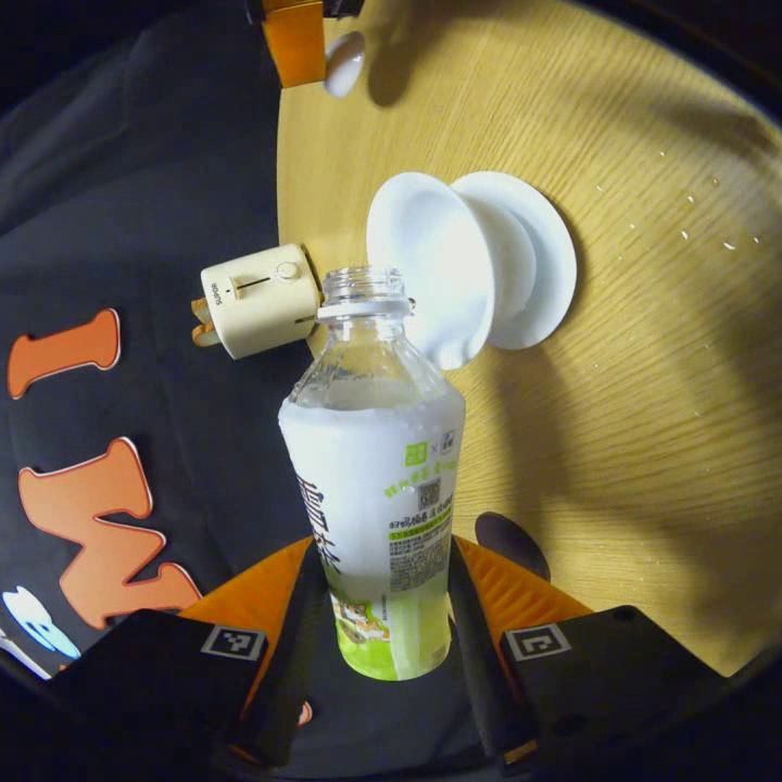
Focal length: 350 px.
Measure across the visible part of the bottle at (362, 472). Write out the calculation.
Physical size ~ 4.8 cm
Opposite edges: (294, 468), (455, 478)
Size in pixels = sqrt((455 - 294)**2 + (478 - 468)**2) = 161 px
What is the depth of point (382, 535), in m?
0.10
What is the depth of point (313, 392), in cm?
9.7
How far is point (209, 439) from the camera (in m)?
0.60
